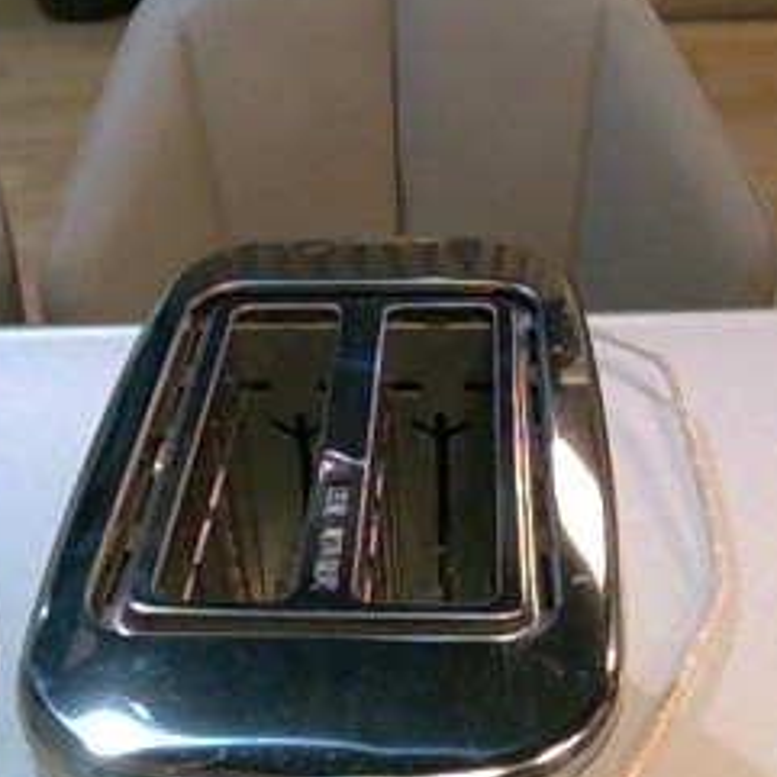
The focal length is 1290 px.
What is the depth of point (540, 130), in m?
0.91
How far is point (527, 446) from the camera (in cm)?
37.5
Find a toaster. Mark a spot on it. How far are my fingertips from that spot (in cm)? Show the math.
Where the fingertips would meet: pixel (513, 639), depth ≈ 10.0 cm
Toaster: pixel (333, 630), depth ≈ 31.1 cm
Forward = object depth − fingertip depth = 31.1 − 10.0 = 21.1 cm
Right of the fingertips ≈ -2.7 cm
Down from the fingertips ≈ 4.5 cm
Distance = √(forward² + right² + down²) = √(21.1² + (-2.7)² + 4.5²) = 21.7 cm
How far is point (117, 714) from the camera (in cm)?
29.4
